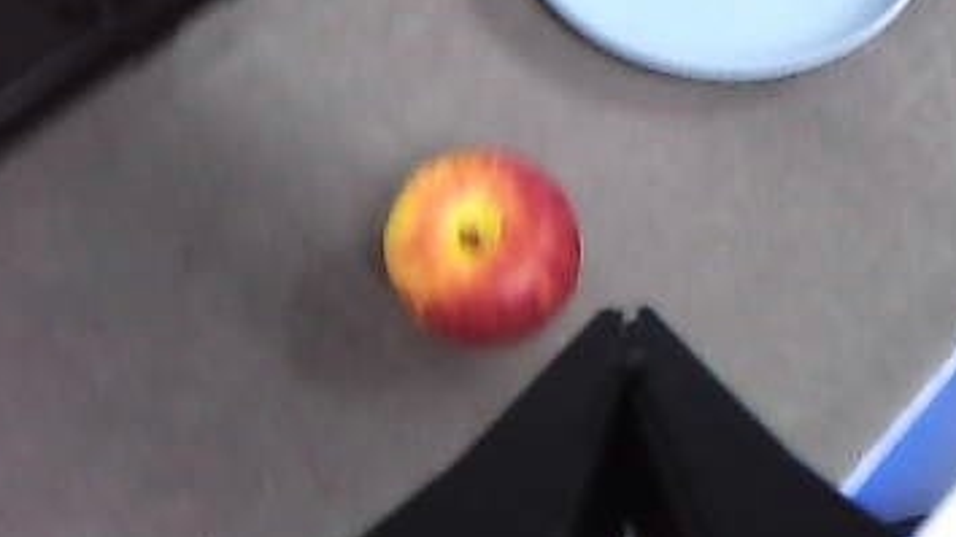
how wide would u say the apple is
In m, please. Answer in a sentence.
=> The true width of the apple is 0.074m.
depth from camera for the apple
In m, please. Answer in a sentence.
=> From the lens, the apple is about 0.457m away.
